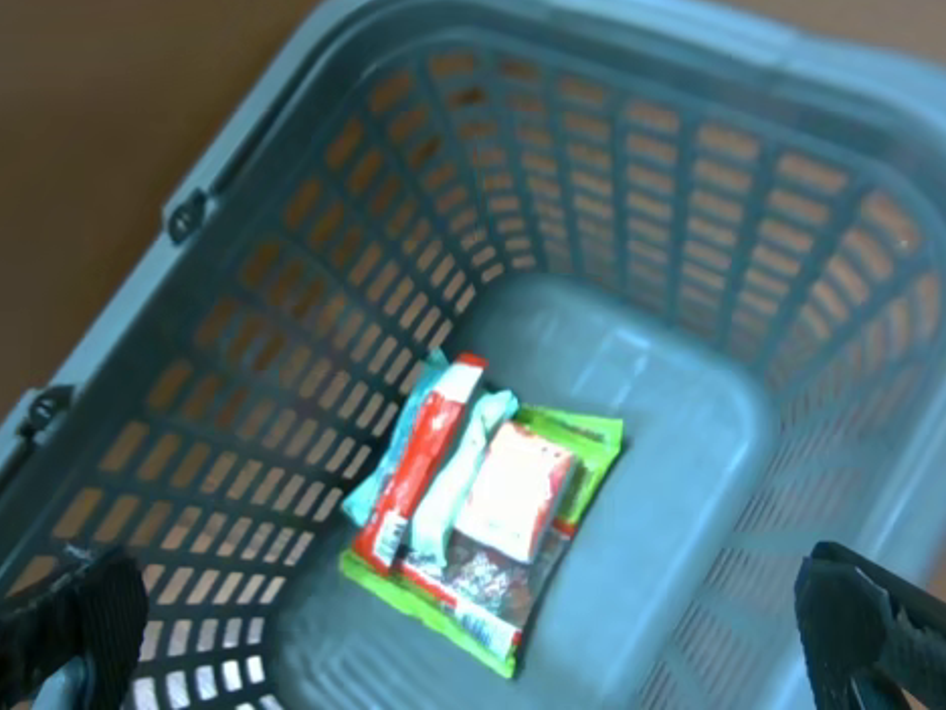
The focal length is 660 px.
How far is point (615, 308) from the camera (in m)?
0.472
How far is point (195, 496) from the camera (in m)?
0.364
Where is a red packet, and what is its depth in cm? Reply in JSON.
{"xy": [439, 419], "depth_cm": 42.6}
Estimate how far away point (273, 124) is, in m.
0.302
